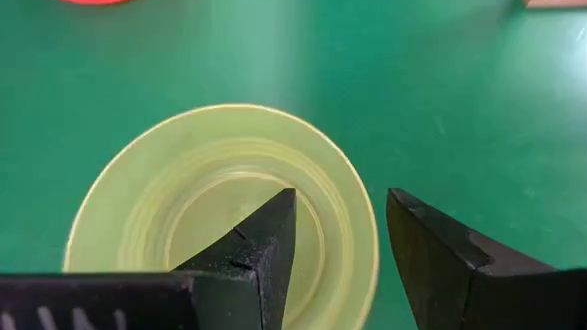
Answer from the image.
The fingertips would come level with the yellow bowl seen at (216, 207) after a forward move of 4.6 centimeters.
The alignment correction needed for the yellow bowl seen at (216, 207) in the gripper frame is 6.0 centimeters left and 2.6 centimeters down.
